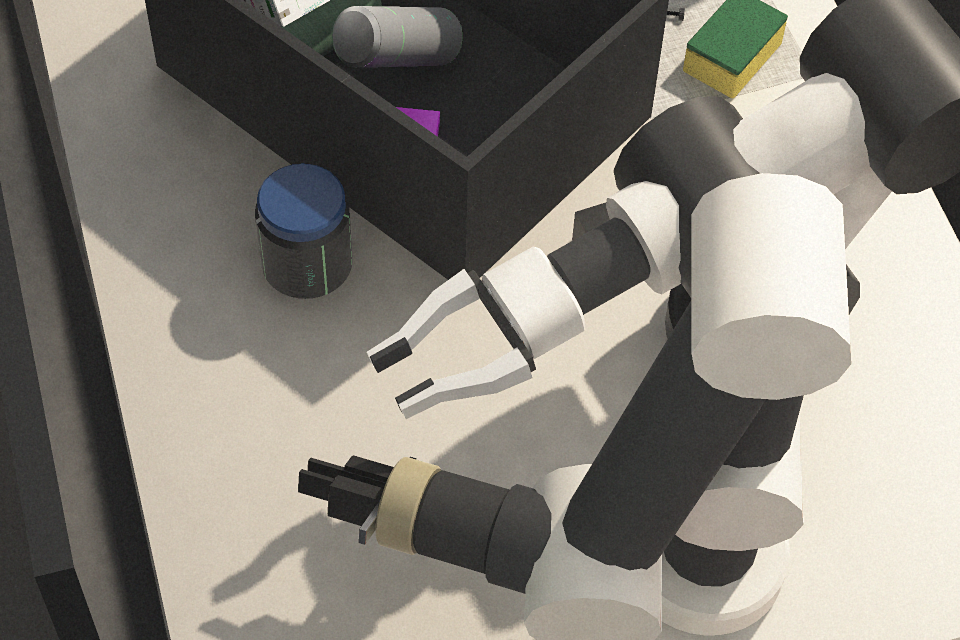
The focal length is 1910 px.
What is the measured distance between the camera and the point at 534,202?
5.417 feet

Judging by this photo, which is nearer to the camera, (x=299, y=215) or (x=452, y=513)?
(x=452, y=513)

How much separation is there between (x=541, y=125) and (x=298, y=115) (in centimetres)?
22.1

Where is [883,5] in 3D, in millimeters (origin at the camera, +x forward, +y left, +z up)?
(1398, -295, 230)

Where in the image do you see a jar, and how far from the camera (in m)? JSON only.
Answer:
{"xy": [304, 231], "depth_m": 1.557}

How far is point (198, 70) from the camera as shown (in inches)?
67.71

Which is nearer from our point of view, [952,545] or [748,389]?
[748,389]

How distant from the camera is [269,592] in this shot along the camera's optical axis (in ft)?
4.881

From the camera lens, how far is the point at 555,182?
1663mm

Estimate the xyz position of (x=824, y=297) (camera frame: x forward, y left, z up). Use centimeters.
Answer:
(113.3, -20.4, 1.3)

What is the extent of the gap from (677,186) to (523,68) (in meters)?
0.411

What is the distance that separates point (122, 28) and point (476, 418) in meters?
0.536

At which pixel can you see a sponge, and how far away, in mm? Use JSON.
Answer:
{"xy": [734, 44], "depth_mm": 1753}

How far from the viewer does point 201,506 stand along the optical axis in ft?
5.011

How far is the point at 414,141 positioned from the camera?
1.530 metres

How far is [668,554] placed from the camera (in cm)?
146.1

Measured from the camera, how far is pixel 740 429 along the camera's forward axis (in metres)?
1.232

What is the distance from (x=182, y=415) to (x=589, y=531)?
418 millimetres

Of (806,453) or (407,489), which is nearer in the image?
(407,489)
